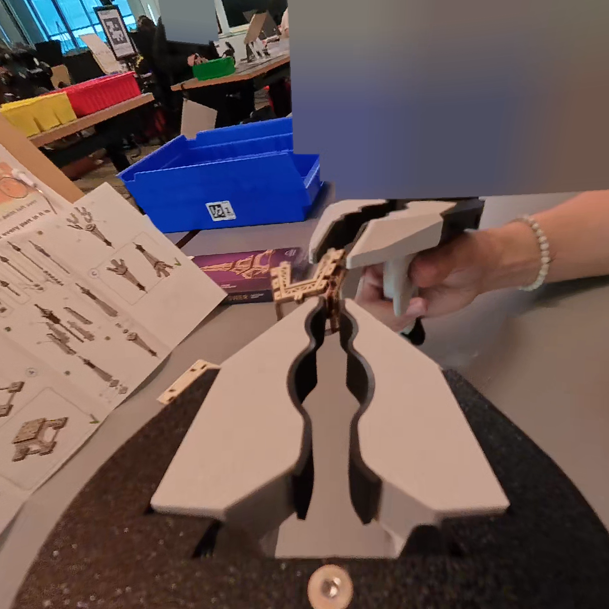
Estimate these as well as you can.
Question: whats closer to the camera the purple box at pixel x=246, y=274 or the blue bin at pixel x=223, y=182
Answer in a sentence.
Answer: The closer one is the purple box.

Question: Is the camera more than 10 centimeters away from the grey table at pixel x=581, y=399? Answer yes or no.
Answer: Yes.

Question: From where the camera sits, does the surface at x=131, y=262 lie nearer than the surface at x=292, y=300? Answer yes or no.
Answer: No.

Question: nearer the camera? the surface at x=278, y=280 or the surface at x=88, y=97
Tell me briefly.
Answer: Going with the surface at x=278, y=280.

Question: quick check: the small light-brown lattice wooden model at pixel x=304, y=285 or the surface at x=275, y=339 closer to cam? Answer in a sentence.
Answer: That would be the surface at x=275, y=339.

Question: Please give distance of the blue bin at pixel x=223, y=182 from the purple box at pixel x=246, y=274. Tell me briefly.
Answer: approx 18.3 centimeters

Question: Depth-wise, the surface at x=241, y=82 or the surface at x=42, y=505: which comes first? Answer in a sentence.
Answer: The surface at x=42, y=505 is nearer.

